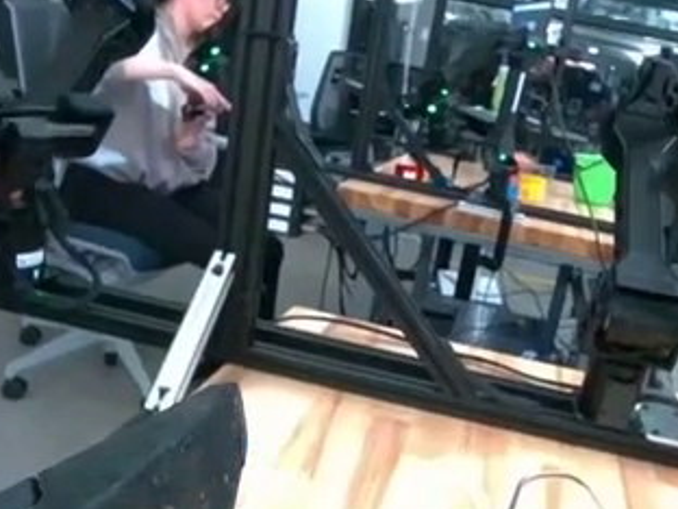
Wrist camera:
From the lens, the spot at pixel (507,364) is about 2.5 feet away.
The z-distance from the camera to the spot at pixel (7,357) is 8.4 feet.
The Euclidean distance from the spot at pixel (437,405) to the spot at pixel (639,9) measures 13.1 feet.
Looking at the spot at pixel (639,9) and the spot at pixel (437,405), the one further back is the spot at pixel (639,9).
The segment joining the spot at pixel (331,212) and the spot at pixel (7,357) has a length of 7.3 feet.
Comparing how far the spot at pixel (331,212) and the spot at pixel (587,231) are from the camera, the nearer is the spot at pixel (331,212).
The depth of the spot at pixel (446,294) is 10.0 feet.
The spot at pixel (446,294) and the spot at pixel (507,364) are 7.6 feet apart.
